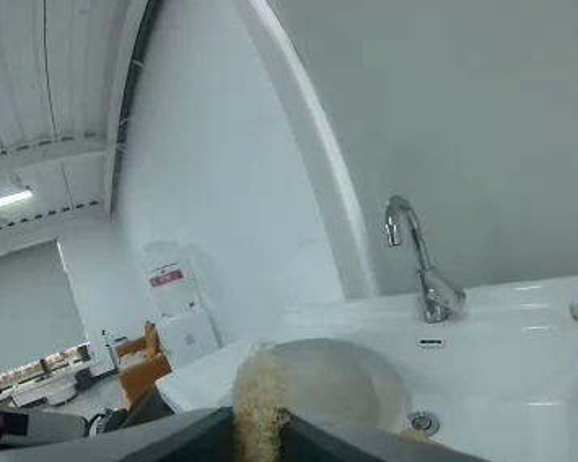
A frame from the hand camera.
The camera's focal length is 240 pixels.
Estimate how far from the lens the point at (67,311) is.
269 cm
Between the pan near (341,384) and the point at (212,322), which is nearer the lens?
The pan near (341,384)
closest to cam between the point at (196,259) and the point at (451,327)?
The point at (451,327)
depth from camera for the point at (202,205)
122 cm
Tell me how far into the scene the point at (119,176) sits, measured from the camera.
273 cm
